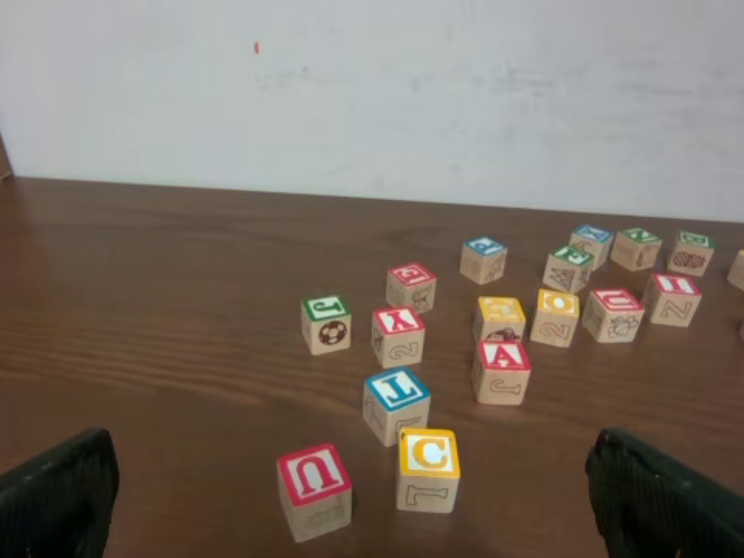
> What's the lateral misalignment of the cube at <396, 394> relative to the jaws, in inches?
Right: 1.1 inches
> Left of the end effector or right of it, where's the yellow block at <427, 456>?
Right
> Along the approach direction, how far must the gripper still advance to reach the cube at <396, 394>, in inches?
About 6.5 inches
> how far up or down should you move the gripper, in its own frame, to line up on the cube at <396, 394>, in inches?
Down: 4.7 inches
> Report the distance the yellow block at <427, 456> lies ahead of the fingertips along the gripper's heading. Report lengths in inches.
About 4.8 inches
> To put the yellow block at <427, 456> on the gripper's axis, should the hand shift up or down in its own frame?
Down
